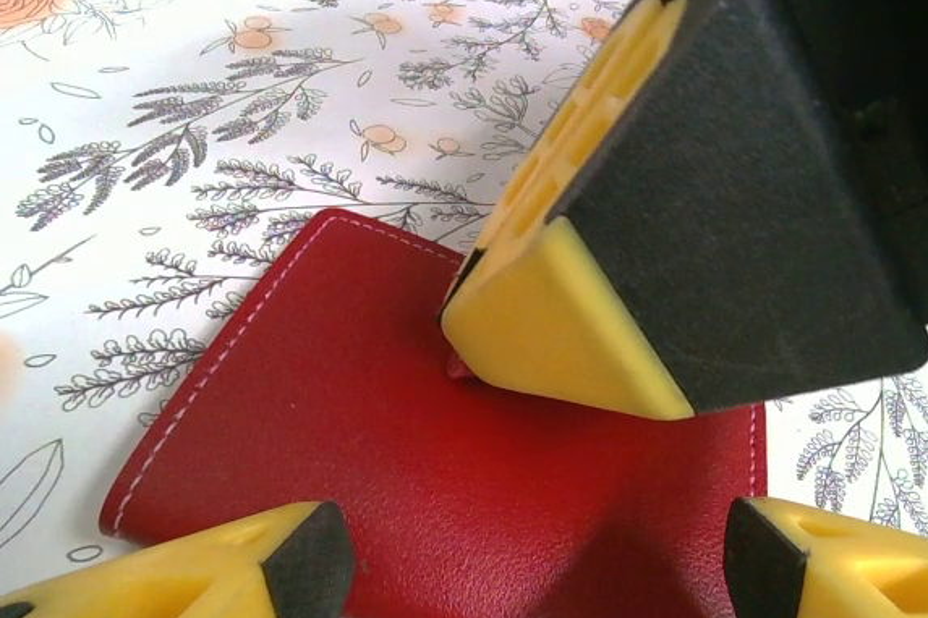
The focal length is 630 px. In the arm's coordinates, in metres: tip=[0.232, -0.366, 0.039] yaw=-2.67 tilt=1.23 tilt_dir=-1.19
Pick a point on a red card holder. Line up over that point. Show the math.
Red card holder: pixel (538, 537)
Spot straight below the gripper: (517, 561)
Offset right in the image ≈ 0.003 m
Offset up in the image ≈ 0.004 m
Image right, in the arm's axes = (cos(yaw), sin(yaw)) = (cos(-2.67), sin(-2.67)) = (-0.891, -0.454)
Image up, in the arm's axes = (-sin(yaw), cos(yaw)) = (0.454, -0.891)
Move = offset right × image right + offset up × image up = 0.003 × (-0.891, -0.454) + 0.004 × (0.454, -0.891) = (-0.001, -0.005) m
Target = tip + move = (0.232, -0.366) + (-0.001, -0.005) = (0.231, -0.371) m
Length of the move = √((-0.001)² + (-0.005)²) = 0.005 m
Already lined up (within 0.02 m)? 0.005 < 0.02, so yes
